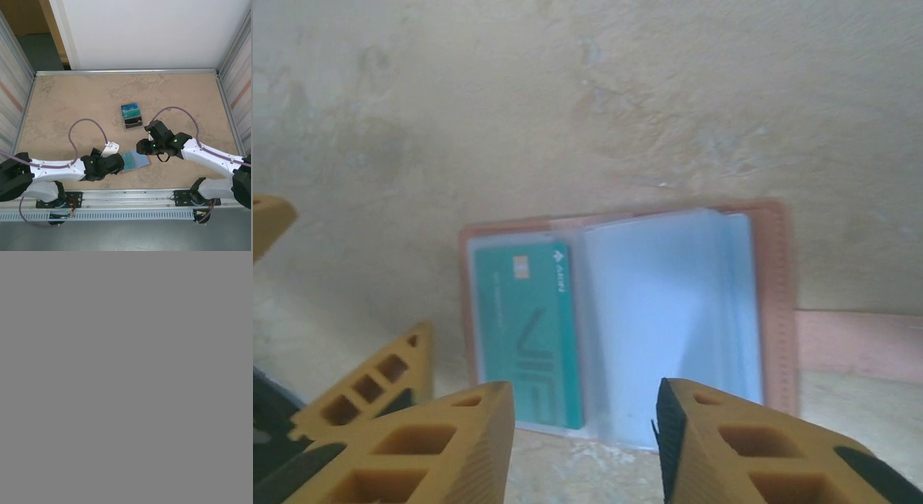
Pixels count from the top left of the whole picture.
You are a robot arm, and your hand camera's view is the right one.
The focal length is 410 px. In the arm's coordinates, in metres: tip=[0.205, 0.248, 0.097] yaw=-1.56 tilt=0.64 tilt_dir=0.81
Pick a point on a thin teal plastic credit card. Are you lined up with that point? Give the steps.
Thin teal plastic credit card: at (531, 336)
Where the gripper would land if it went straight down: (682, 329)
Error right in the image: about -0.072 m
Error up in the image: about -0.010 m
Image right, in the arm's axes = (cos(yaw), sin(yaw)) = (cos(-1.56), sin(-1.56)) = (0.011, -1.000)
Image up, in the arm's axes = (-sin(yaw), cos(yaw)) = (1.000, 0.011)
Move = error right * image right + error up * image up = -0.072 * (0.011, -1.000) + (-0.010) * (1.000, 0.011) = (-0.011, 0.072) m
Goal = tip + move = (0.205, 0.248) + (-0.011, 0.072) = (0.194, 0.320) m
Distance to move = sqrt((-0.011)^2 + 0.072^2) = 0.073 m
Lined up (within 0.02 m)? 0.073 >= 0.02, so no
